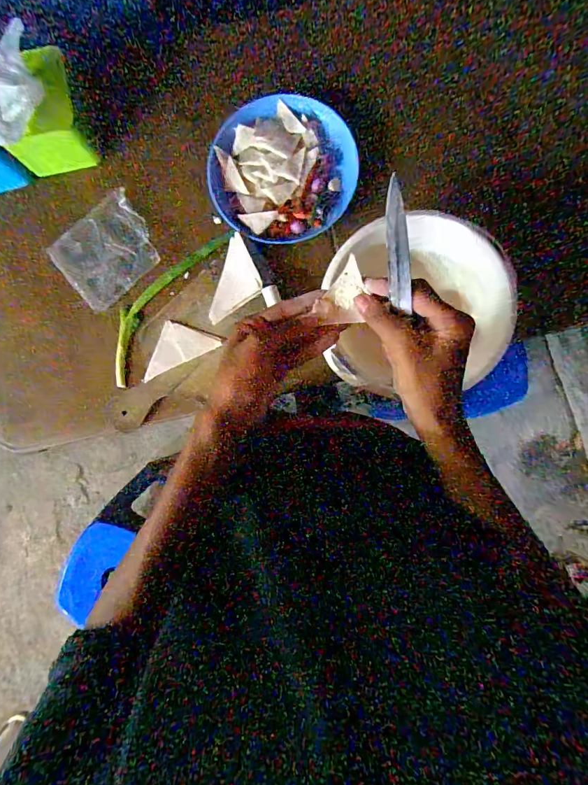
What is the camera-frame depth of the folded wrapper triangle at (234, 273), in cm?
60.6
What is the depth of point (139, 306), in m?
0.621
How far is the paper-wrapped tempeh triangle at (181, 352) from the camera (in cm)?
63.0
